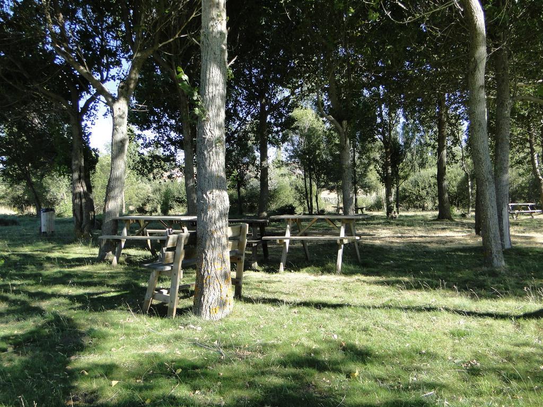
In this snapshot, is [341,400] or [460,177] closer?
[341,400]

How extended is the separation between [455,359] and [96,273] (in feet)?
20.2

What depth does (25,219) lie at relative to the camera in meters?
25.3

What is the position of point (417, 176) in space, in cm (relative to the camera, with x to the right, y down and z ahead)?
(1379, -253, 3378)

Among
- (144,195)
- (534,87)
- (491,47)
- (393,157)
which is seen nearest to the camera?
(491,47)

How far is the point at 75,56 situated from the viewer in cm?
1096

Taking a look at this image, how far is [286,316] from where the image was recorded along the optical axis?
4.12 metres

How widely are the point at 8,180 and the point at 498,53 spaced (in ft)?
113

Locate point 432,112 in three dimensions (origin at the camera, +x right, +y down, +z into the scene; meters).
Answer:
(7.46, -4.23, 16.55)

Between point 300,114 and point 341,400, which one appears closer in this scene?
point 341,400

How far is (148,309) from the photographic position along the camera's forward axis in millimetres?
4305

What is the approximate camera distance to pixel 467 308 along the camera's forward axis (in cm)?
432

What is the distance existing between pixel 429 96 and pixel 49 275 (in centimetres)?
1269

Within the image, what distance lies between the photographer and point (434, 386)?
253cm

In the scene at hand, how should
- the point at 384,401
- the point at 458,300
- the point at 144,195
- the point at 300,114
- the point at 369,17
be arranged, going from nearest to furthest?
the point at 384,401 → the point at 458,300 → the point at 369,17 → the point at 300,114 → the point at 144,195

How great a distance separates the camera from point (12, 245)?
10.4 meters

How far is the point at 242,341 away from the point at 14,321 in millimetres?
2746

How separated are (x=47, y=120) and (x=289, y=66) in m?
11.7

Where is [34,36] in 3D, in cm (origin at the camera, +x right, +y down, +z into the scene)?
(-627, -442, 948)

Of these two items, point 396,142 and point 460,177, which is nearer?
point 396,142

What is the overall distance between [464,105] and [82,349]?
49.6 feet

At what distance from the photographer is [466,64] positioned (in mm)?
10148

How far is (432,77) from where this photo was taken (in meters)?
10.5
